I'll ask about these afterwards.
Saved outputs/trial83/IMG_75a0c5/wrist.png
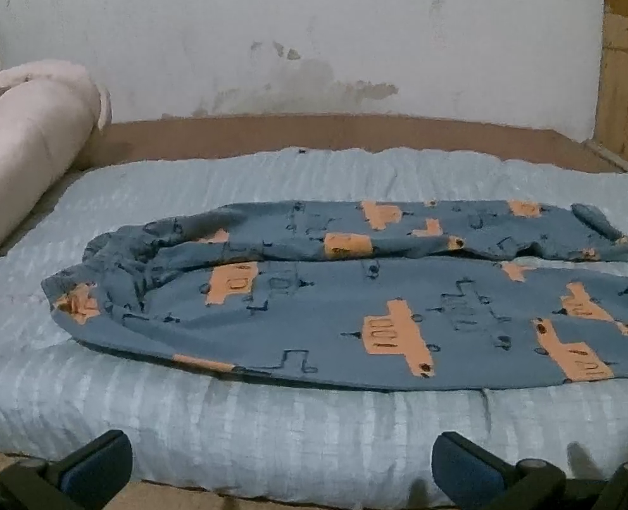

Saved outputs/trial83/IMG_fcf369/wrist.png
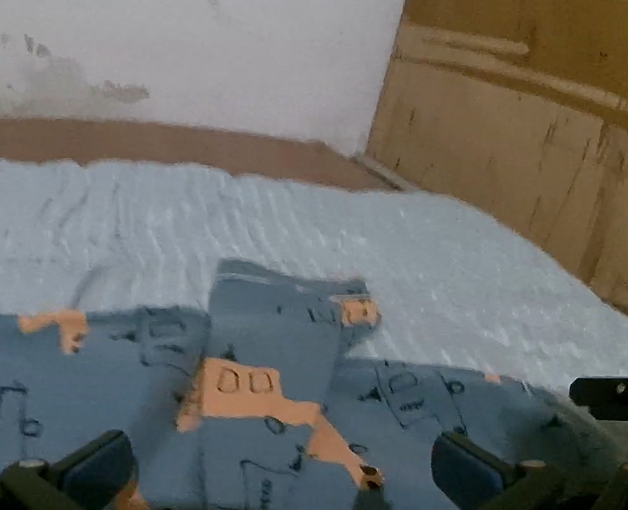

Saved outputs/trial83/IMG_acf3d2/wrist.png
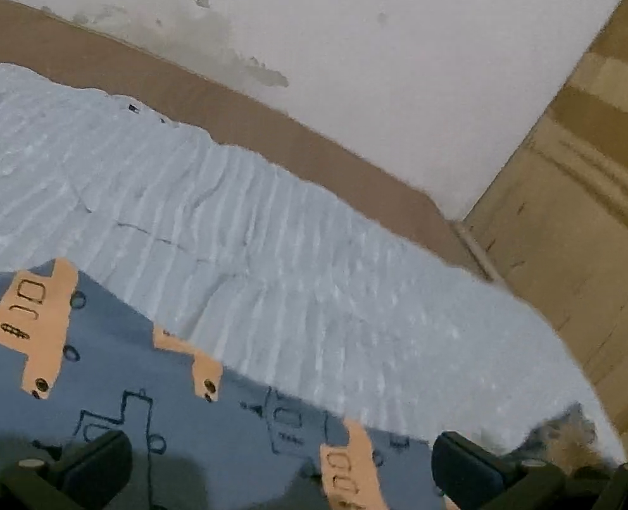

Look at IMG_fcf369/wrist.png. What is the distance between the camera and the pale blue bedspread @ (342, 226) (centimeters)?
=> 56.7 centimeters or so.
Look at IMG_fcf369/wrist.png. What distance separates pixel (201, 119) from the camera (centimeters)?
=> About 140.5 centimeters from the camera.
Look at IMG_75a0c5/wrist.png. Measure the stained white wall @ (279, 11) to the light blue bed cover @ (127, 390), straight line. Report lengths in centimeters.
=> The distance is about 148.0 centimeters.
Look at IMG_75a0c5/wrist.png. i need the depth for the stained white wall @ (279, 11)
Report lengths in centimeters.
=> 142.7 centimeters.
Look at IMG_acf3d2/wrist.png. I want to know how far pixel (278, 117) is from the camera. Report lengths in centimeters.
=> Close to 131.3 centimeters.
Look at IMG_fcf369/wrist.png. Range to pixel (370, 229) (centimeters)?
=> That's 58.7 centimeters.
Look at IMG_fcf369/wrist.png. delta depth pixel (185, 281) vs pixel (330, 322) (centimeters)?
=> 5.6 centimeters farther.
